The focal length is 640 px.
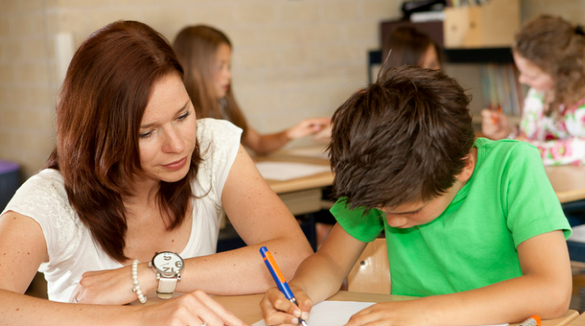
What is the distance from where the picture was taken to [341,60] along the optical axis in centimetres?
383

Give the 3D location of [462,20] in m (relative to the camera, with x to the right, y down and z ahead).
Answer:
(0.94, -0.79, 3.56)

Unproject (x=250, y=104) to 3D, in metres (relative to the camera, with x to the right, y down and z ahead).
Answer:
(-0.23, -0.32, 3.48)

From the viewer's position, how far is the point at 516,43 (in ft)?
9.42

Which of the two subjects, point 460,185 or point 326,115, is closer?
point 460,185

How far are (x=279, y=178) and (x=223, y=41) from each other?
790 mm

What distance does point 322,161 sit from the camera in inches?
114

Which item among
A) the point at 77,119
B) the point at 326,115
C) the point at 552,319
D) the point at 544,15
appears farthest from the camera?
the point at 326,115

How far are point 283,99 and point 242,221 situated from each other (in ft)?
7.34

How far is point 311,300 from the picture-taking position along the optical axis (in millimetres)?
1130

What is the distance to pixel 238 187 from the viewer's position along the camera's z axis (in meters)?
1.46

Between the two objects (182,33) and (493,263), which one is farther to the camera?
(182,33)

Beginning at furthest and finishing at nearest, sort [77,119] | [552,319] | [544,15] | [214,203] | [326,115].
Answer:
1. [326,115]
2. [544,15]
3. [214,203]
4. [77,119]
5. [552,319]

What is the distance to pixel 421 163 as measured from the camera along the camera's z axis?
3.32 feet

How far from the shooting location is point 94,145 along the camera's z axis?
128 cm

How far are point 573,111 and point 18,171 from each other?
102 inches

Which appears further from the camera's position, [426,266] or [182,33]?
[182,33]

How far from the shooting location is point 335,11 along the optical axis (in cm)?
375

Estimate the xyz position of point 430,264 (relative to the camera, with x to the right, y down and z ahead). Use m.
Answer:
(0.27, 0.20, 1.27)

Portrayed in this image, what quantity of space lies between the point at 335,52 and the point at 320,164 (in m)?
1.17

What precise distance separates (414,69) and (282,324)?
48 centimetres

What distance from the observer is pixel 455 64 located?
3768mm

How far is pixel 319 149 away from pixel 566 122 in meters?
1.19
